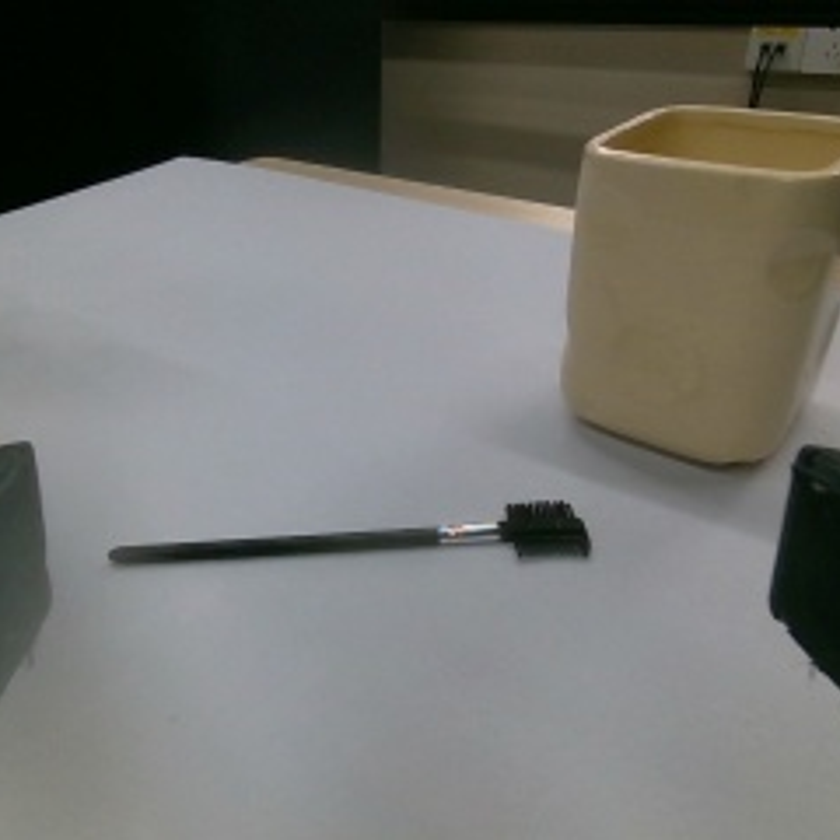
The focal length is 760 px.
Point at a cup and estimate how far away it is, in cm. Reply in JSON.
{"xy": [729, 194], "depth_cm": 22.6}
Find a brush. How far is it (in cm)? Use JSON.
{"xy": [544, 530], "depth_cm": 25.5}
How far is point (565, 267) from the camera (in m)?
0.448
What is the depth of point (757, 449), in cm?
26.8
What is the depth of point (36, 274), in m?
0.502
